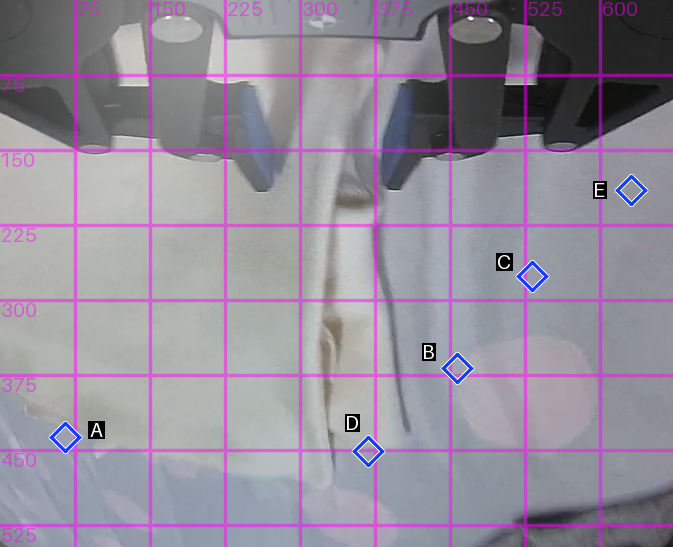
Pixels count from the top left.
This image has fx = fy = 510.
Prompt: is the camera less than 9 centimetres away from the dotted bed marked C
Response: No.

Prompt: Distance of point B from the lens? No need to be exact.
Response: 21 centimetres.

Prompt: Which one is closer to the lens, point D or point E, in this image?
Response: Point E.

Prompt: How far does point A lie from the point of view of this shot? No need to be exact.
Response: 39 centimetres.

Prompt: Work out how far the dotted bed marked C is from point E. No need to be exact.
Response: 5 centimetres.

